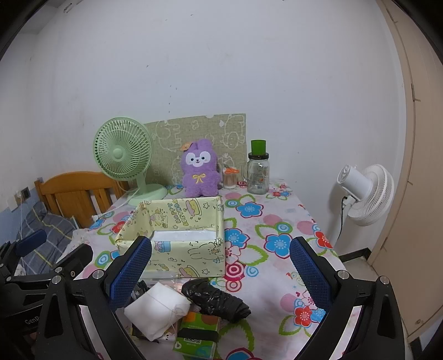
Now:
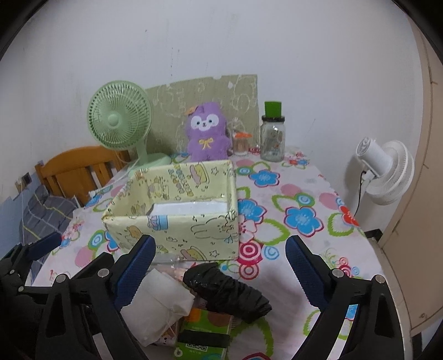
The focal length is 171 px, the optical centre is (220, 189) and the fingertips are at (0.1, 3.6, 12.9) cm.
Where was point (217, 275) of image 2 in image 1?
[207, 287]
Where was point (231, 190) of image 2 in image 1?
[219, 222]
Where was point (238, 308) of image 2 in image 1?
[224, 311]
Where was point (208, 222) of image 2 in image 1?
[200, 246]
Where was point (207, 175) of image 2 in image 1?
[200, 209]
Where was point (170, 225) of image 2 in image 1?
[172, 248]
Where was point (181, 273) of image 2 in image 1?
[179, 287]
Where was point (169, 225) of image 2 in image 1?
[171, 248]
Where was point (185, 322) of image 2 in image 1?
[183, 322]
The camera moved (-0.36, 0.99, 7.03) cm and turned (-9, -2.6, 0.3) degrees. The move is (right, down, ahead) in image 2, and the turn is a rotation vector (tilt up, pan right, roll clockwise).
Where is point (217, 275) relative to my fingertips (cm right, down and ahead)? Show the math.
In image 1: (207, 287)
Lens distortion: too large to triangulate
Estimated depth ≈ 19.6 cm
Right of the camera ≈ -0.4 cm
Down from the camera ≈ 10.8 cm
Offset = (right, down, depth) - fingertips = (-0.4, 10.8, 19.6) - (0.1, 3.6, 12.9) = (-0.5, 7.2, 6.7) cm
Between the fingers? no
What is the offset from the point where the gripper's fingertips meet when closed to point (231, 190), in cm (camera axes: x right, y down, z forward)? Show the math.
In image 1: (219, 222)
Lens distortion: small
With the camera's turn undone = (219, 222) rotated by (9, 2.6, -0.3) degrees = (227, 195)
Disparity in y = 195 - 190 = 5 px, too small to triangulate
Estimated depth ≈ 23.0 cm
Right of the camera = (x - centre x) × depth / focal length = (231 - 220) × 23.0 / 171 = 1.5 cm
Down from the camera = (y - centre y) × depth / focal length = (190 - 189) × 23.0 / 171 = 0.1 cm
Offset = (right, down, depth) - fingertips = (1.5, 0.1, 23.0) - (0.1, 3.6, 12.9) = (1.4, -3.5, 10.1) cm
Between the fingers? no
